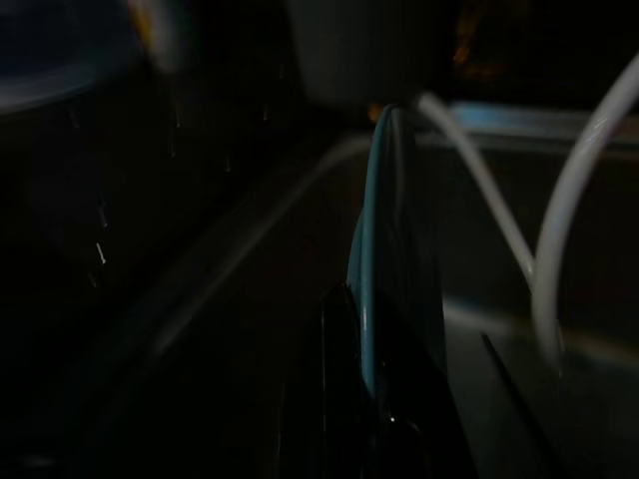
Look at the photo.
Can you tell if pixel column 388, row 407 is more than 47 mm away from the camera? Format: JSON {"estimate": true}
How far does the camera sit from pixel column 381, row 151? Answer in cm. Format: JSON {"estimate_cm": 12.8}
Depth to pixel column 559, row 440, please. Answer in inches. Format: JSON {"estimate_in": 13.0}
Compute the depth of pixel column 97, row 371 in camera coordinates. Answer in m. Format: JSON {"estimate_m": 0.207}
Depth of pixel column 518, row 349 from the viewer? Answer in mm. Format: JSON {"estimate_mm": 384}
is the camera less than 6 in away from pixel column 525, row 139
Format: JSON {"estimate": false}
